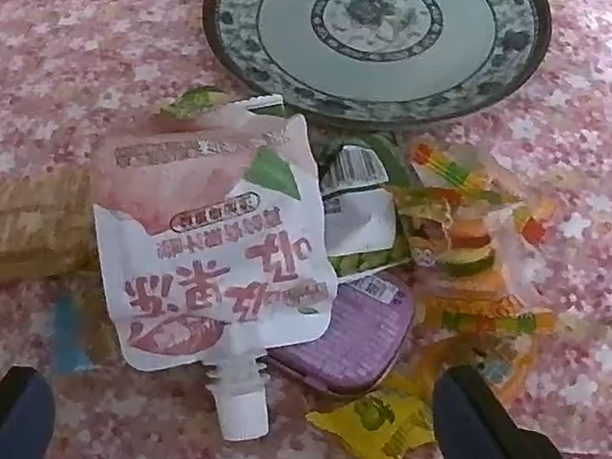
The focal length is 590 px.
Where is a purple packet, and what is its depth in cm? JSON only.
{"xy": [354, 330], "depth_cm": 19.0}
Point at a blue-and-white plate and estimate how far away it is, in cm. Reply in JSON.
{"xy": [373, 17], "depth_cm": 28.8}
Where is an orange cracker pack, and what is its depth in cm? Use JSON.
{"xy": [13, 229], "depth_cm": 22.2}
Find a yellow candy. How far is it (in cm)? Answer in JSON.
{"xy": [378, 421], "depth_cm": 16.2}
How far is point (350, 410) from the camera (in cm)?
17.0
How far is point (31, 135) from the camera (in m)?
0.280
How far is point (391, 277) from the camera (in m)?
0.201
